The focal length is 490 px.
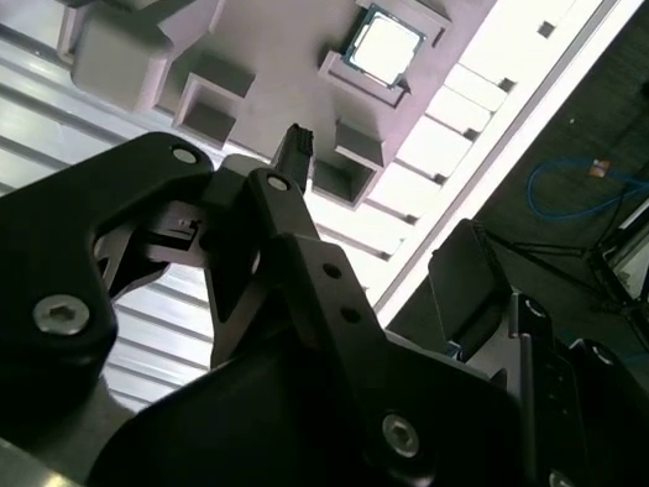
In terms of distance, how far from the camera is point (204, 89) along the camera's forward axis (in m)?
0.310

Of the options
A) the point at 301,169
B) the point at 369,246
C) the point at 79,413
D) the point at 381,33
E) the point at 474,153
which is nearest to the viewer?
the point at 79,413

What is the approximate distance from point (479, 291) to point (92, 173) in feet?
0.312

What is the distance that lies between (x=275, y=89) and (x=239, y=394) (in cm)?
27.5

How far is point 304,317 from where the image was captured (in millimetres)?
81

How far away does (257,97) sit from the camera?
319mm

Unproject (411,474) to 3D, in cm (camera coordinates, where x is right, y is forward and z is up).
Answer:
(1.1, 6.1, -2.8)

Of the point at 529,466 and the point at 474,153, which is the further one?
the point at 474,153

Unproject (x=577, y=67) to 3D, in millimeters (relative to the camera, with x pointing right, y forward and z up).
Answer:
(164, 304, 114)

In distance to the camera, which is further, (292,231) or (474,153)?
(474,153)

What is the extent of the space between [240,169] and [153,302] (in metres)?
0.350

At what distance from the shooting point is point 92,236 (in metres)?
0.077

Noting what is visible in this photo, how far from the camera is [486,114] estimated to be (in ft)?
1.071

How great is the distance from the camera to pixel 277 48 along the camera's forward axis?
30.0 centimetres

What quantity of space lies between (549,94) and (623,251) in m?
1.181

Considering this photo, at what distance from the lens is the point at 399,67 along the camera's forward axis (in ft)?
0.955

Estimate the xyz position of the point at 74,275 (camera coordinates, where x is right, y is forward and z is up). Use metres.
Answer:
(-0.035, 0.069, -0.004)

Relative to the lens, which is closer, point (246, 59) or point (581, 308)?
point (246, 59)

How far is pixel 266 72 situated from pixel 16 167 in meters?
0.204

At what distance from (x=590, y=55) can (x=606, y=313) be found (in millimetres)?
1505

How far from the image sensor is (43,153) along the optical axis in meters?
0.358

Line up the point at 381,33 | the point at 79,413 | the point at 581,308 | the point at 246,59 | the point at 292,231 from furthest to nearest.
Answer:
the point at 581,308
the point at 246,59
the point at 381,33
the point at 292,231
the point at 79,413

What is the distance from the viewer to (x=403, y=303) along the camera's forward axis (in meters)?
0.427
